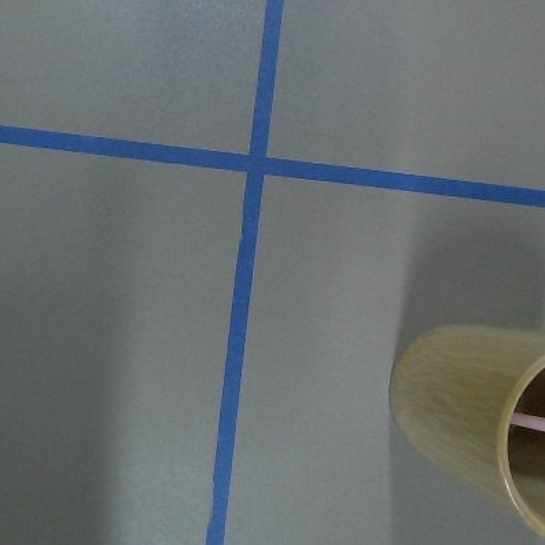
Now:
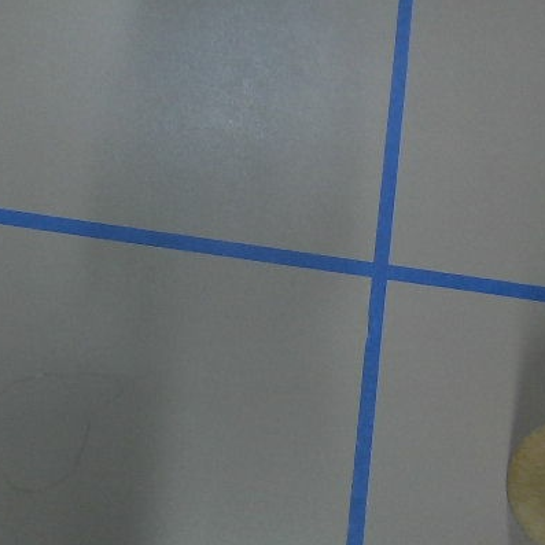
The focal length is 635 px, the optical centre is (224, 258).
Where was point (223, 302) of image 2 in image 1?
[79, 204]
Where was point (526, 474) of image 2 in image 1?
[404, 381]
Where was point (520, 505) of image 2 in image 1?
[399, 414]
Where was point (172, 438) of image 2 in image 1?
[26, 352]
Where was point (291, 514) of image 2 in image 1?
[156, 427]
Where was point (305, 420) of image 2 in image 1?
[171, 330]
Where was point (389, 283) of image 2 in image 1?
[266, 178]
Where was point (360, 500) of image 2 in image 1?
[230, 411]
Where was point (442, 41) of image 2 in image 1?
out of view
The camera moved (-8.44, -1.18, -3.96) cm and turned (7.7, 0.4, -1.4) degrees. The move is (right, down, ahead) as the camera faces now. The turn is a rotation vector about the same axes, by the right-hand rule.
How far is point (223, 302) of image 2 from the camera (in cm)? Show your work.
In image 1: (79, 204)
Lens distortion: small
Corrected for the turn = (79, 204) rotated by (-7.7, -0.4, 1.4) degrees = (75, 286)
Disparity in x = 75 − 223 = -148 px
Pixels from centre = 75 − 224 = -149 px
Depth = (focal length × move right − pixels from centre × move ahead) / disparity = (635 × (-8.44) − (-149) × (-3.96)) / (-148) = (-5359.4 − 590.04) / (-148) = -5949.44 / (-148) = 40.2 cm
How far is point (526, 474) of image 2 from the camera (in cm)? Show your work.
In image 1: (404, 381)
Lens distortion: small
Corrected for the turn = (404, 381) rotated by (-7.7, -0.4, 1.4) degrees = (401, 477)
Disparity in x = 401 − 526 = -125 px
Pixels from centre = 401 − 224 = 177 px
Depth = (focal length × move right − pixels from centre × move ahead) / disparity = (635 × (-8.44) − 177 × (-3.96)) / (-125) = (-5359.4 − (-700.92)) / (-125) = -4658.48 / (-125) = 37.3 cm
